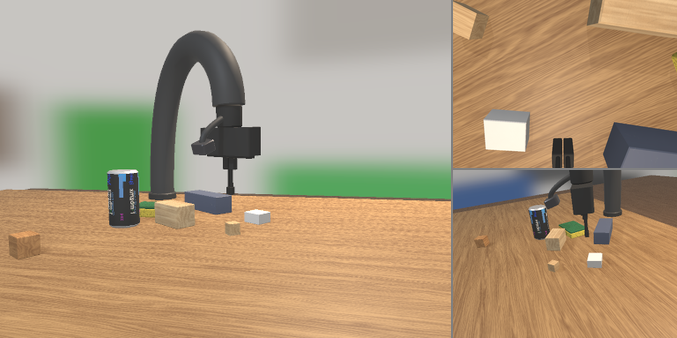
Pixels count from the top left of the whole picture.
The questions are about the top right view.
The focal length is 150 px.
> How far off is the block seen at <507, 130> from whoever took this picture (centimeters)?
15.7 centimeters
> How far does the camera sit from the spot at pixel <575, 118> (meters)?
0.183 meters
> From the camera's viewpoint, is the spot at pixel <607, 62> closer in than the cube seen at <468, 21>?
No
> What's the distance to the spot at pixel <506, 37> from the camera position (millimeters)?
149 millimeters
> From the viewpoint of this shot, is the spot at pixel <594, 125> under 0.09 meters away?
No
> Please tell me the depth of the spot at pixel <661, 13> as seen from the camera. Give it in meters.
0.102 meters
